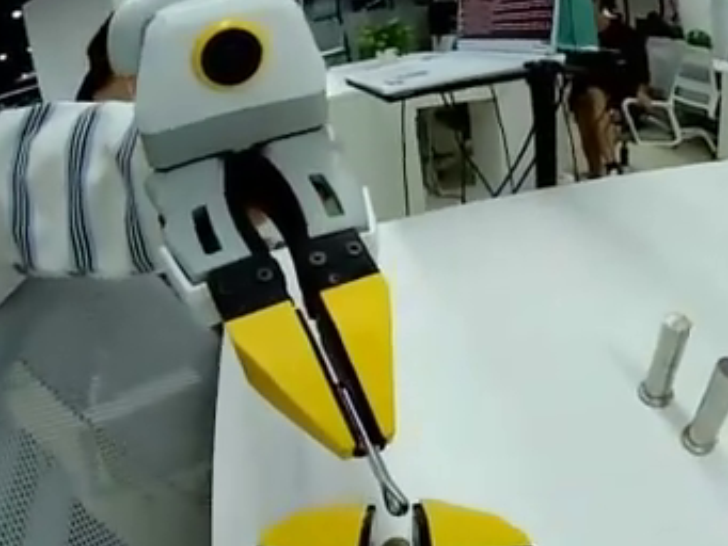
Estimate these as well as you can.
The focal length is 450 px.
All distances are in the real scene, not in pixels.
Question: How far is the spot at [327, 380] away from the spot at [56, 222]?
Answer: A straight line from the spot at [327, 380] to the spot at [56, 222] would be 22.6 cm long.

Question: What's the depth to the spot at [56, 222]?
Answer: The camera is separated from the spot at [56, 222] by 23.4 cm.

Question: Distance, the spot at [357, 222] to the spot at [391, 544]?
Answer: In the real scene, the spot at [357, 222] and the spot at [391, 544] are separated by 12.2 cm, point to point.

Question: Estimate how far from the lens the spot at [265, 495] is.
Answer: The z-distance from the camera to the spot at [265, 495] is 25.1 cm.

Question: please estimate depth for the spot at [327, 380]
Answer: From where the picture was taken, the spot at [327, 380] is about 11.4 cm away.

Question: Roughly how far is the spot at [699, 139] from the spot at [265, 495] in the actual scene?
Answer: The actual distance between the spot at [699, 139] and the spot at [265, 495] is close to 382.8 cm.

